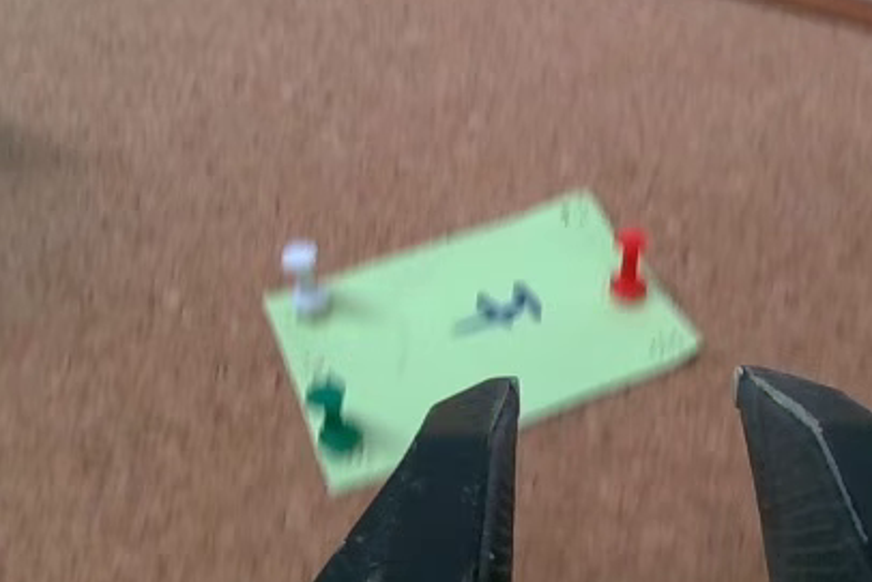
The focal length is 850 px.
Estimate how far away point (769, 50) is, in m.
0.243
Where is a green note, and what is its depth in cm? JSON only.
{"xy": [409, 336], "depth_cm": 17.1}
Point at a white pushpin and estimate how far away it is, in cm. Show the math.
Position in the image: (297, 258)
Edge pixels: (295, 240), (315, 315)
Size in the image = sqrt((315 - 295)^2 + (315 - 240)^2) = 78 px
True size ≈ 1.6 cm
Depth = focal length * true size / size in the image = 850 * 1.6 / 78 = 17.4 cm
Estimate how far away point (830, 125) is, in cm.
22.0
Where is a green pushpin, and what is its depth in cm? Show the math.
Position in the image: (340, 437)
Edge pixels: (319, 381), (344, 451)
Size in the image = sqrt((344 - 319)^2 + (451 - 381)^2) = 74 px
True size ≈ 1.4 cm
Depth = focal length * true size / size in the image = 850 * 1.4 / 74 = 16.1 cm
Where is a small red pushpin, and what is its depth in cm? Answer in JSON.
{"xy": [628, 286], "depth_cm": 17.6}
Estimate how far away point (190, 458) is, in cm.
15.1
